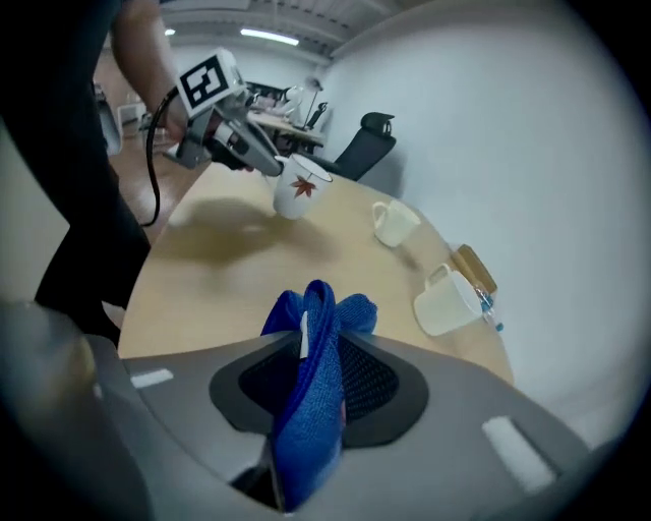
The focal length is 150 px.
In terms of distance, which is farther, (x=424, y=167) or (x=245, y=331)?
(x=424, y=167)

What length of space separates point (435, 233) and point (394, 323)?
2.285 ft

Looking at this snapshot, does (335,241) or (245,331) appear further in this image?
(335,241)

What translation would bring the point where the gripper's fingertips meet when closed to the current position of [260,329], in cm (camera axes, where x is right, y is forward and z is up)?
(-6.1, 4.3, -2.5)

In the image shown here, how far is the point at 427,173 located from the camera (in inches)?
31.04

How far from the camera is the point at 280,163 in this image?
0.661ft

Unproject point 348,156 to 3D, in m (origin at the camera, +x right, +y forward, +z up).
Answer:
(0.188, 1.084, 0.791)

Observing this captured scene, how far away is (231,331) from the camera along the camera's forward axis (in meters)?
0.135

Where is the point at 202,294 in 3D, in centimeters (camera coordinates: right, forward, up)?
(-13.7, 14.4, -4.3)

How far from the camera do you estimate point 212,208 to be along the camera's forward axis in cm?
22.8

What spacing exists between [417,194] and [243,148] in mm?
1029

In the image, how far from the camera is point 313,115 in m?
2.079

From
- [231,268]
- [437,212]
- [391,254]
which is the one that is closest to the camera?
[231,268]

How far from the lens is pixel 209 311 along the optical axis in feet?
0.447

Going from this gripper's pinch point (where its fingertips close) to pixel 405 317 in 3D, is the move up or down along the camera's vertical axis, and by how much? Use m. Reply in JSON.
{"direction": "down", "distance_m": 0.056}

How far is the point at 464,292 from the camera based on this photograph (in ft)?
0.740

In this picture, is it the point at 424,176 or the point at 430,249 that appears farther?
the point at 424,176

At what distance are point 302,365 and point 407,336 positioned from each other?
20.6 cm

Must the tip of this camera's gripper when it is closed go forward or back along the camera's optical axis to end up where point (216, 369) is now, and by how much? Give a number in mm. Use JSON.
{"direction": "back", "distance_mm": 58}

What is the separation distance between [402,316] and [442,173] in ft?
3.047

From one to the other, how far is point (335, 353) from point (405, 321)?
199 mm

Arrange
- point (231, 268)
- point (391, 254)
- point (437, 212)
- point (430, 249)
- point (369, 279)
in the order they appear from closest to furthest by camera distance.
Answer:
point (231, 268), point (369, 279), point (391, 254), point (430, 249), point (437, 212)

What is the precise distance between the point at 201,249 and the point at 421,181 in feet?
3.693

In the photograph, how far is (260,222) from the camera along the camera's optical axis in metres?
0.252

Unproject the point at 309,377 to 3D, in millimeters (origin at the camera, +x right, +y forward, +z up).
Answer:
(-10, 85, -79)

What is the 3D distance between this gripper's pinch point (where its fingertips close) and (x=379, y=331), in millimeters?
144

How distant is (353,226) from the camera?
36.7cm
